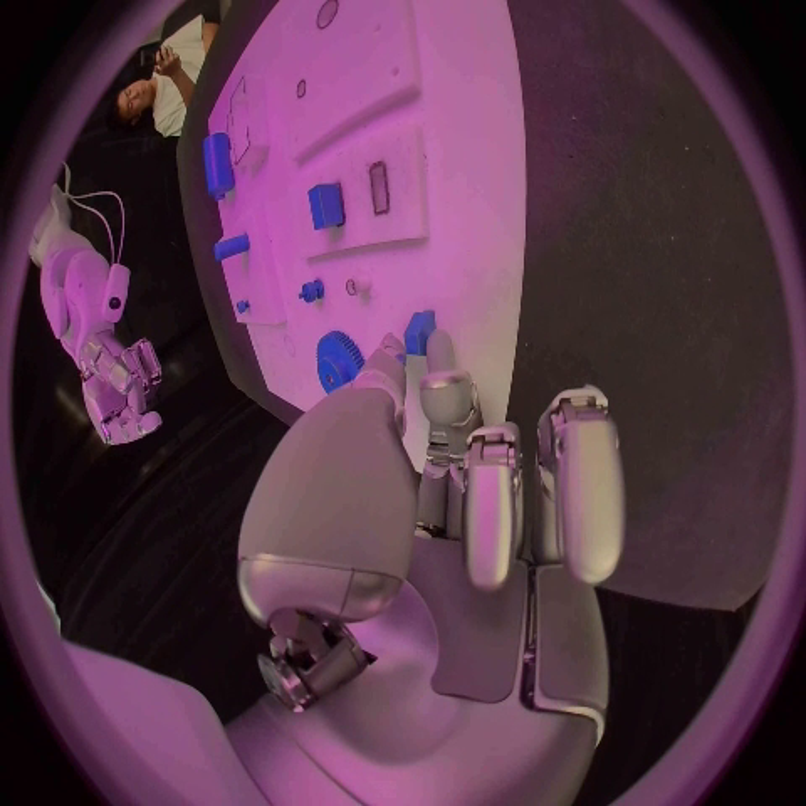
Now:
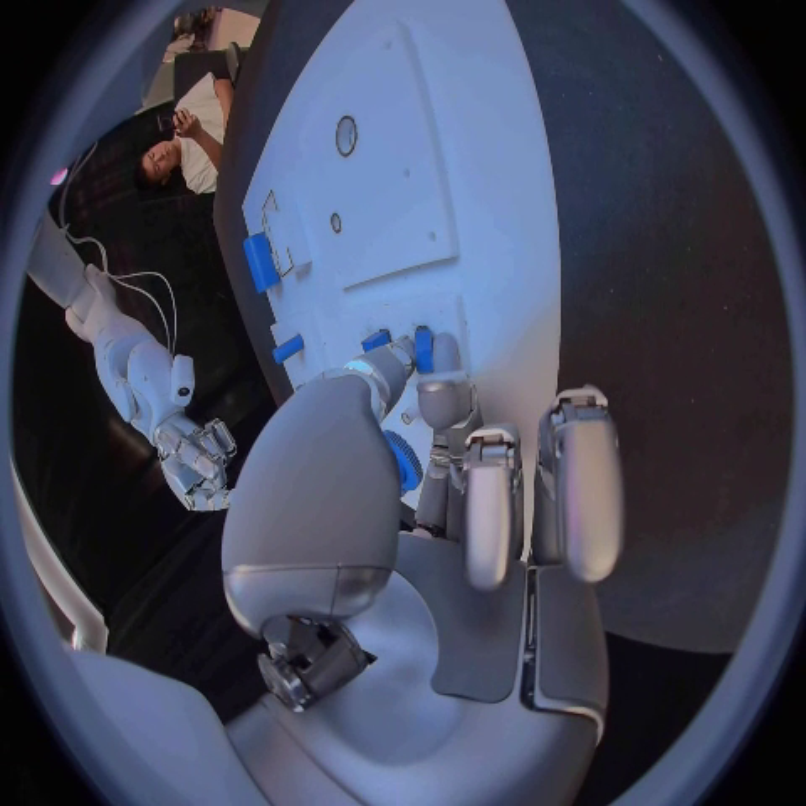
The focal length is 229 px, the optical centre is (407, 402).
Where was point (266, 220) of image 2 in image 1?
[230, 112]
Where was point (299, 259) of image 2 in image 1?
[257, 138]
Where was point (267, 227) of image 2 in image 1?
[231, 120]
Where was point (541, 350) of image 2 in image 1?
[507, 174]
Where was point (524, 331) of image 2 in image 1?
[488, 156]
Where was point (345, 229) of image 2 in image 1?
[309, 92]
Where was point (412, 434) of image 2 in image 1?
[356, 323]
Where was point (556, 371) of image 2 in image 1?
[525, 198]
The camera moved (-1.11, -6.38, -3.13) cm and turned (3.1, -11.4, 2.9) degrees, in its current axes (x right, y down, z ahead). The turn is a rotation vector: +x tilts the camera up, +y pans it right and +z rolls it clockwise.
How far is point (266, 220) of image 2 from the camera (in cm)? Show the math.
In image 1: (230, 112)
Lens distortion: too large to triangulate
Depth by eye ≈ 19.5 cm
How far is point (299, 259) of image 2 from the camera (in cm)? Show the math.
In image 1: (257, 138)
Lens distortion: too large to triangulate
Depth by eye ≈ 19.0 cm
